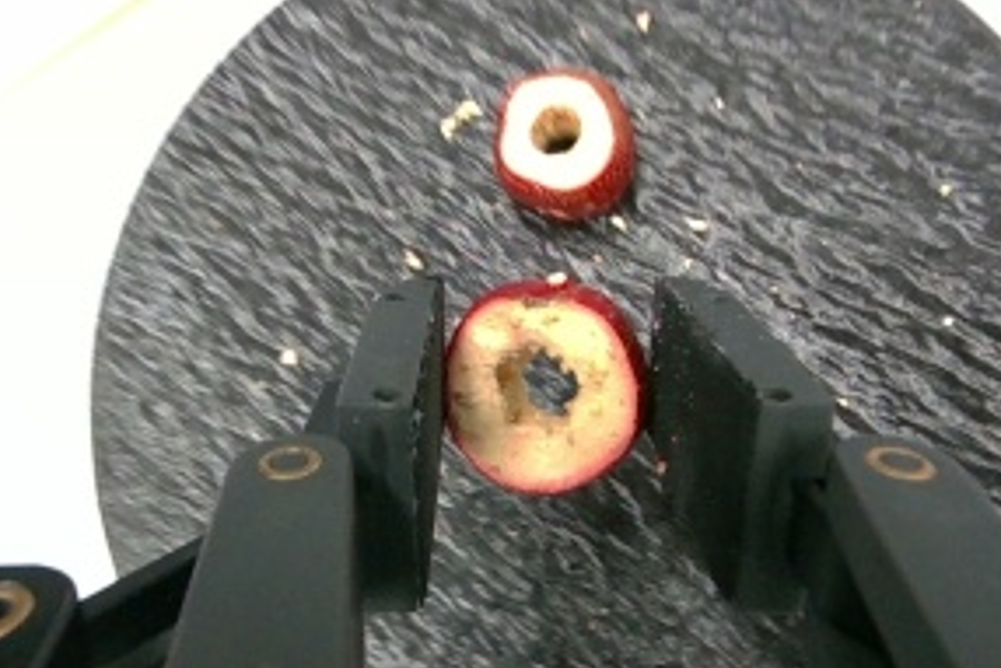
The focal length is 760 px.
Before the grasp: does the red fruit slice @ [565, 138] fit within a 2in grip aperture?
Yes
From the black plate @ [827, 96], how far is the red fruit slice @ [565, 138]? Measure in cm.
About 5.3cm
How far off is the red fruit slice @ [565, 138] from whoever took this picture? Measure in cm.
About 16.1cm
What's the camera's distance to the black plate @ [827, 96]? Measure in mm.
About 152mm
